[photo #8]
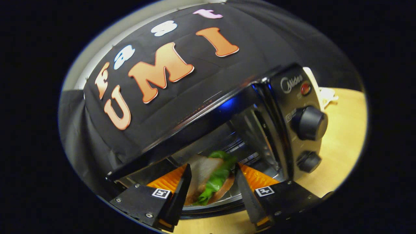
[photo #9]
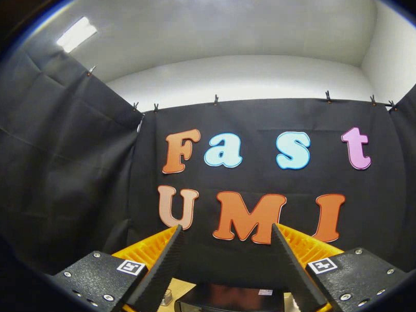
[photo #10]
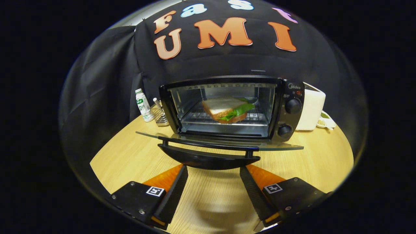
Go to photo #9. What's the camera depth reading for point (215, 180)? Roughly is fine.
It's about 86 cm away.
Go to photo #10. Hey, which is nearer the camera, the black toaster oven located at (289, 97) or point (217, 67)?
I'd say the black toaster oven located at (289, 97).
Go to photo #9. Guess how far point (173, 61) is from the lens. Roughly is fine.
Maybe 236 cm.
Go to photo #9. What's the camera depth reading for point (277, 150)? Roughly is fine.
The camera is 80 cm from point (277, 150).
